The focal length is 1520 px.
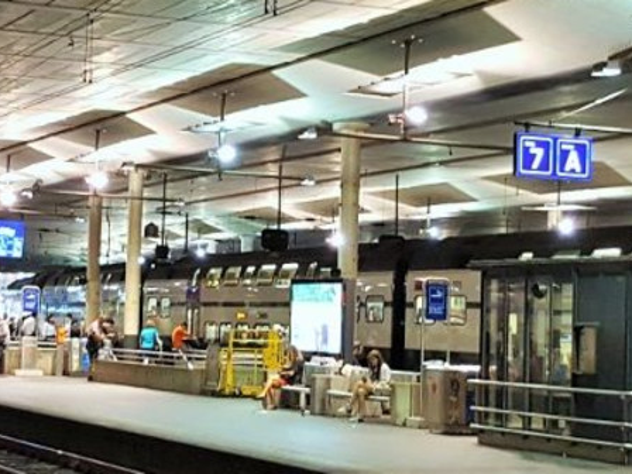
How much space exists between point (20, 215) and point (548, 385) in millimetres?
39125

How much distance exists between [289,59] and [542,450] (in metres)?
9.01

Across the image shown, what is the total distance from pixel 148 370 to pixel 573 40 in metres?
12.1

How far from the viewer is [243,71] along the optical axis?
24.8 meters

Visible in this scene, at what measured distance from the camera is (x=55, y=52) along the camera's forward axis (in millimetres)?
22753

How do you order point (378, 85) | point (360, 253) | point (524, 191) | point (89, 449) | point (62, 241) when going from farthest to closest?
point (62, 241)
point (524, 191)
point (360, 253)
point (378, 85)
point (89, 449)

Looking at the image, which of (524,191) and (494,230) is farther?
(494,230)

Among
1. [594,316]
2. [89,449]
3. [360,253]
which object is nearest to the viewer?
[594,316]

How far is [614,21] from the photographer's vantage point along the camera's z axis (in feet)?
62.1

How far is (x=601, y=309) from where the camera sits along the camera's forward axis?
15518mm

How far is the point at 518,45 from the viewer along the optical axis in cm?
2102

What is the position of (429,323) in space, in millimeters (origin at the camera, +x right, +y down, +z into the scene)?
(2014, 1539, 26991)

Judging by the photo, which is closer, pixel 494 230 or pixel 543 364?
pixel 543 364

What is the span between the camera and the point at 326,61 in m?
23.1

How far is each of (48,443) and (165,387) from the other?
7.00 m

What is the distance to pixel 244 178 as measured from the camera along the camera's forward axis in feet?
131

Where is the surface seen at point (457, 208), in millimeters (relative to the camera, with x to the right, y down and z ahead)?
(4016, -819, 43107)

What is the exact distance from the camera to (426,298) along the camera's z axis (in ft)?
69.5

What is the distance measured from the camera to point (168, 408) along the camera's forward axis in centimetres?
2284

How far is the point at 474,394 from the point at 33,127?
16.5 m

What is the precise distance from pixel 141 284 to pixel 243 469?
26.7 metres

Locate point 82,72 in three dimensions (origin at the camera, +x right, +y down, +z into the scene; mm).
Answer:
(-3762, -2648, 24549)

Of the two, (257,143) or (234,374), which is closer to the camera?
(234,374)
